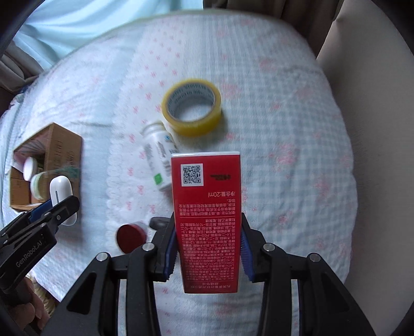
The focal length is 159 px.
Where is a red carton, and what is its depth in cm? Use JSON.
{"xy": [207, 207], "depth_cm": 8.2}
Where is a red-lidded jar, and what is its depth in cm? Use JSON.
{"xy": [130, 237], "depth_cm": 20.2}
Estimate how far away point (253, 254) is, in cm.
6.9
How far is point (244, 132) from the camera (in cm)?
24.5
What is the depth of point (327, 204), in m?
0.218
